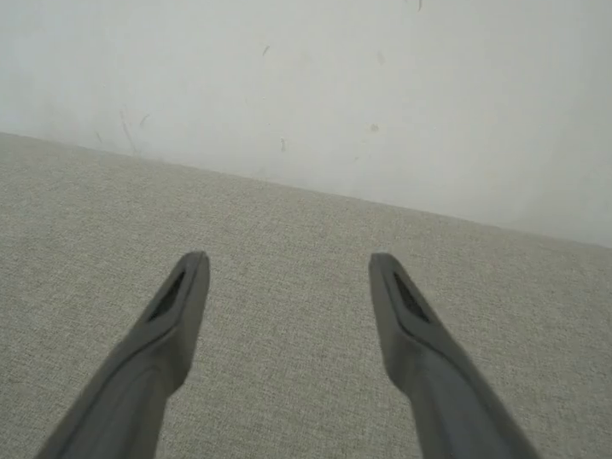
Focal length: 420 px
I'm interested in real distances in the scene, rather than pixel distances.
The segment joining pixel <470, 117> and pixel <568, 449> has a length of 37.7 cm.
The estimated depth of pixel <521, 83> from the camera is 47.4 cm.
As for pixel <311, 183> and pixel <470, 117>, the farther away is pixel <311, 183>.
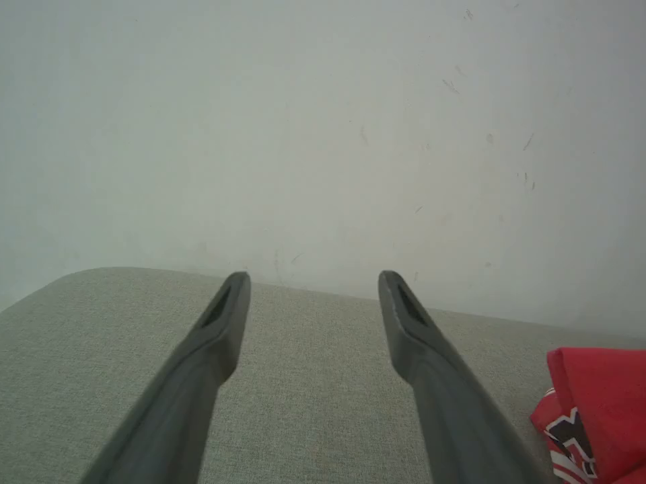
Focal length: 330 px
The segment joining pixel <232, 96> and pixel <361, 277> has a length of 38.5 cm.
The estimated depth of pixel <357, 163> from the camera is 54.9 cm.
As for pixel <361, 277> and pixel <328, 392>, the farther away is pixel <361, 277>.
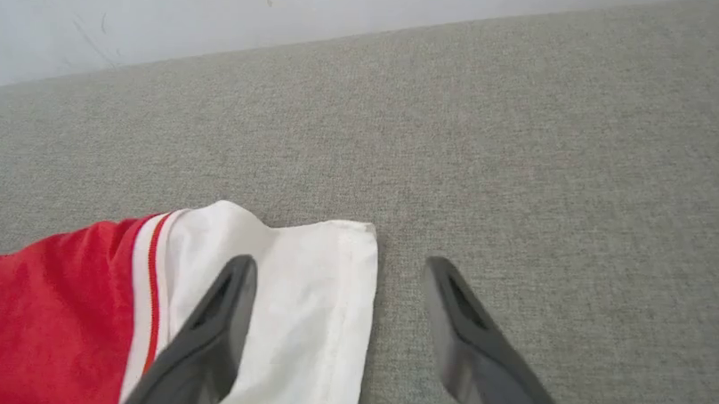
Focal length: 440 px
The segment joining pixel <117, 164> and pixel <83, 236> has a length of 9.1 cm.
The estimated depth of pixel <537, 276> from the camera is 18.7 cm.
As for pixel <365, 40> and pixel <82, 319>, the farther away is pixel <365, 40>.
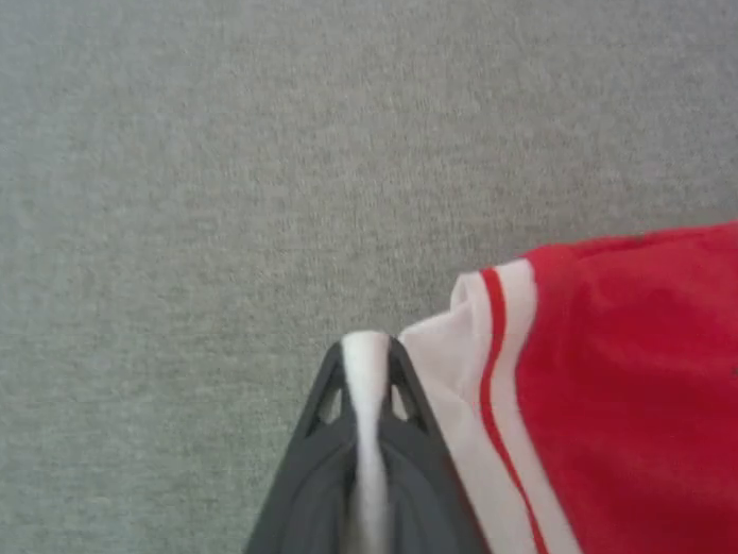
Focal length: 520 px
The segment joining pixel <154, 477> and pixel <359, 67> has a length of 15.5 cm.
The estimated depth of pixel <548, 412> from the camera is 13.0 cm.
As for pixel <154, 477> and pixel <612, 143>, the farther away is pixel <612, 143>.
